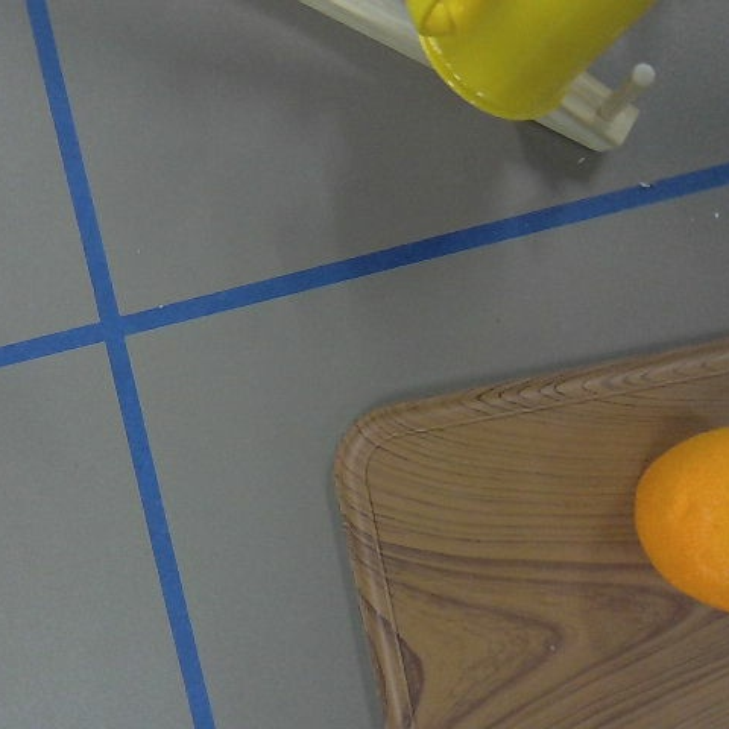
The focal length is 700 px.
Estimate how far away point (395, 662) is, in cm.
32.8
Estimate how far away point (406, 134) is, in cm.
34.5
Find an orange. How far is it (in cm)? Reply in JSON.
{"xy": [705, 517], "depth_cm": 27.0}
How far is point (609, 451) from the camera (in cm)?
32.1
